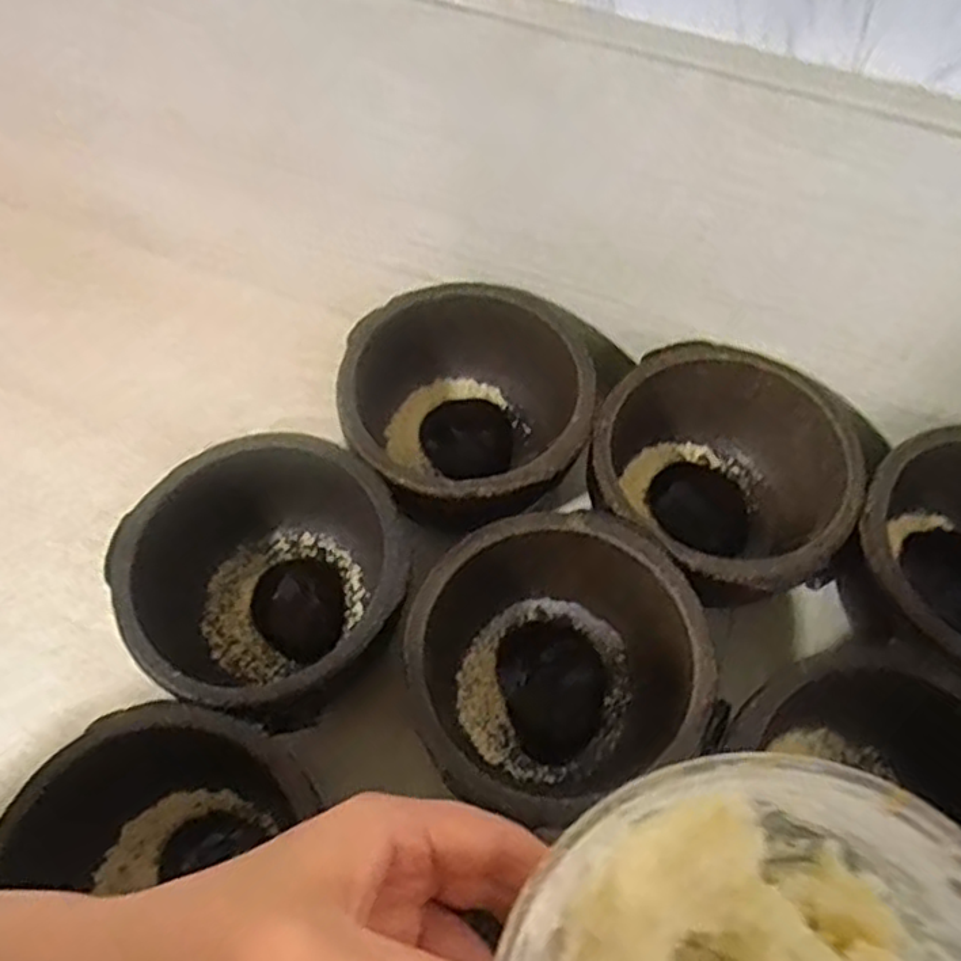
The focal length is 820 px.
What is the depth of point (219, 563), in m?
0.411
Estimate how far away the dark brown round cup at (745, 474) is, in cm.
48.7
